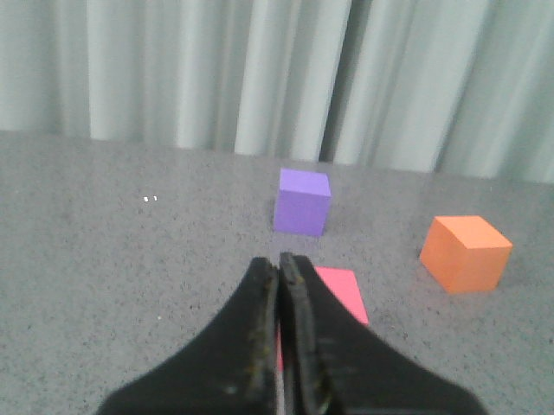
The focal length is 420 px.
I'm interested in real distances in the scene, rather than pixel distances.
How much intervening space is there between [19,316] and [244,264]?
0.670 ft

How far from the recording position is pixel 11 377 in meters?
0.30

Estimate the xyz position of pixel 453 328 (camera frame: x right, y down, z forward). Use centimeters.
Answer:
(16.8, 13.5, 41.0)

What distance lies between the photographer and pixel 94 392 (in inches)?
11.92

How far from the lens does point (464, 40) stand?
0.66 metres

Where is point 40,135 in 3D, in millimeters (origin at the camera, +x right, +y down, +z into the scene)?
(-368, -82, 664)

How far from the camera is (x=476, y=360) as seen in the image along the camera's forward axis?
1.241 ft

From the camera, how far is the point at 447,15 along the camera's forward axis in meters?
0.65

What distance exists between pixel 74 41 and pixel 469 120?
2.173 ft

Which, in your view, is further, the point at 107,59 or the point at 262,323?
the point at 107,59

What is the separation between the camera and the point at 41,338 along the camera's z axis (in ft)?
1.10

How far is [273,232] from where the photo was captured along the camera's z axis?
0.51 metres

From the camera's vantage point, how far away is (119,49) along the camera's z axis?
2.108ft

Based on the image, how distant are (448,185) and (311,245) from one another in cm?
33.1

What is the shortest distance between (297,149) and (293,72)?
130mm

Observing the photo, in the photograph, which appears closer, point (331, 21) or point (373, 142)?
point (331, 21)

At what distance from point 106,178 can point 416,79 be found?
0.51 m

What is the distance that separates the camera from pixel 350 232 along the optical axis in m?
0.54

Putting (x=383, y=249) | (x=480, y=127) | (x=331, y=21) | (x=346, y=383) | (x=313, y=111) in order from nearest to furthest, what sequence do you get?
1. (x=346, y=383)
2. (x=383, y=249)
3. (x=331, y=21)
4. (x=313, y=111)
5. (x=480, y=127)

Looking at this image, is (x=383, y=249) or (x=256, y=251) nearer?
(x=256, y=251)

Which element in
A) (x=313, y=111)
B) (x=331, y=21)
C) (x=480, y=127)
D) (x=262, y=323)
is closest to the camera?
(x=262, y=323)

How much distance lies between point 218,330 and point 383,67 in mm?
670

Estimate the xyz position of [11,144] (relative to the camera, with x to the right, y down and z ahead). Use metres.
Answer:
(-0.385, -0.063, 0.620)
